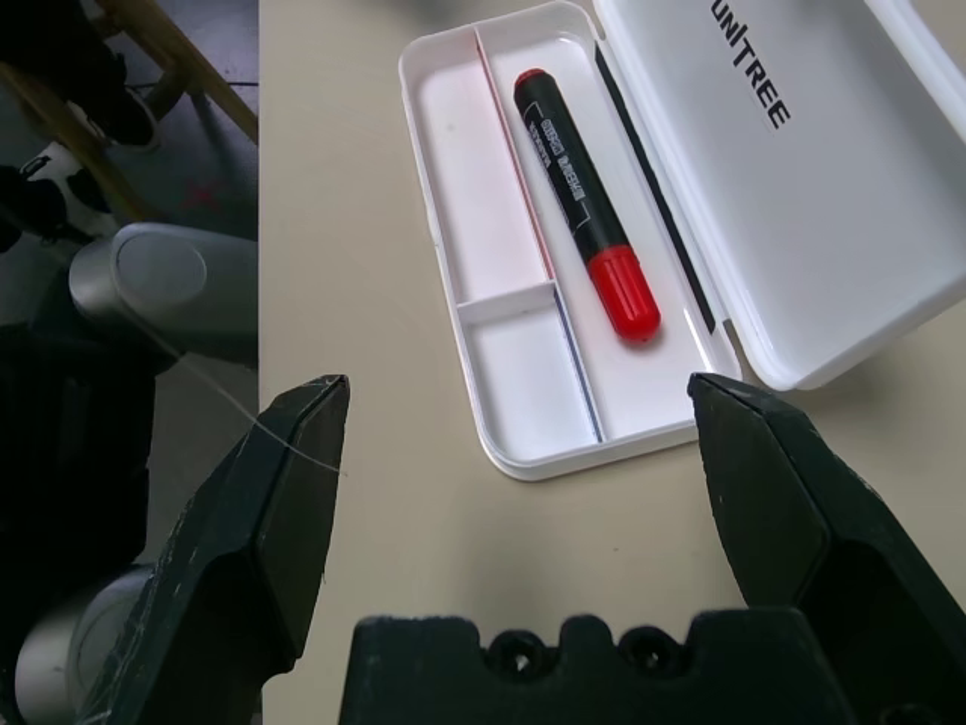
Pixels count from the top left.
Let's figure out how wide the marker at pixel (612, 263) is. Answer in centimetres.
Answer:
Approx. 1.6 cm.
